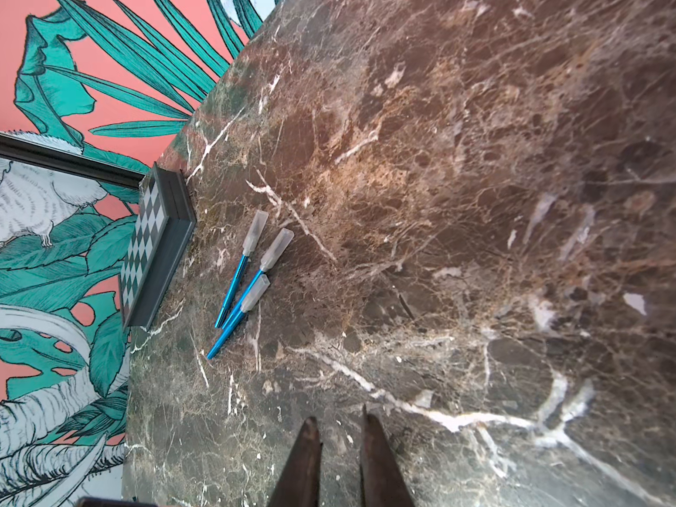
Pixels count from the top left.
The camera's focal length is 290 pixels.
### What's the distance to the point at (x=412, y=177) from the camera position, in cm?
18.8

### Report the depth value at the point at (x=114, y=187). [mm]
676

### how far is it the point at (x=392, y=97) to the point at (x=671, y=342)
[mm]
184

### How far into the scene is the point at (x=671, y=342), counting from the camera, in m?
0.106

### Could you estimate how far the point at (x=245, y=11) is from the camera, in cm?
36.5

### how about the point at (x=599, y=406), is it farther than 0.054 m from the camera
yes

